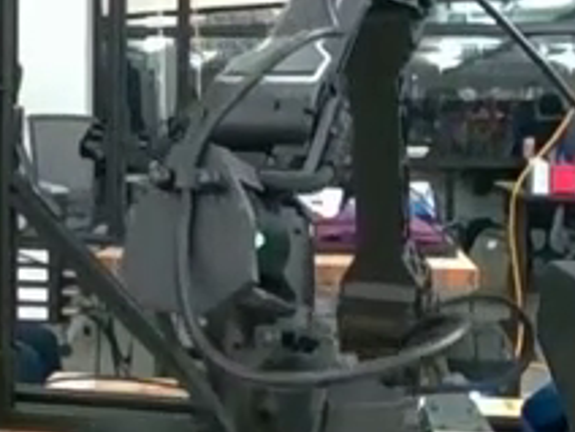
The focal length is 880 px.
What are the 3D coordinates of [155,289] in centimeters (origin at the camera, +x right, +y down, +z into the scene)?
(-5.8, 3.2, 38.5)

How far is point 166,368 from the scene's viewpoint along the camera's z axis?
2.647 feet

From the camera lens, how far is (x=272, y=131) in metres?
0.45

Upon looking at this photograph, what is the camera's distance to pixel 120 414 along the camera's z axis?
822 millimetres

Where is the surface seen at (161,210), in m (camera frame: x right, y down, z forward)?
(-0.056, -0.003, 0.388)

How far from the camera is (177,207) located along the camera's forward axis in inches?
15.18

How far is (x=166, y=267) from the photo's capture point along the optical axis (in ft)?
1.26

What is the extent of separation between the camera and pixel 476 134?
428.9 cm

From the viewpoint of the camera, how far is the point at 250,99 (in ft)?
1.48

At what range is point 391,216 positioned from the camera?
486mm

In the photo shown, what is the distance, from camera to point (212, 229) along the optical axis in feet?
1.25

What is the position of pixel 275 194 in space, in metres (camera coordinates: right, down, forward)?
(-0.007, -0.011, 0.432)
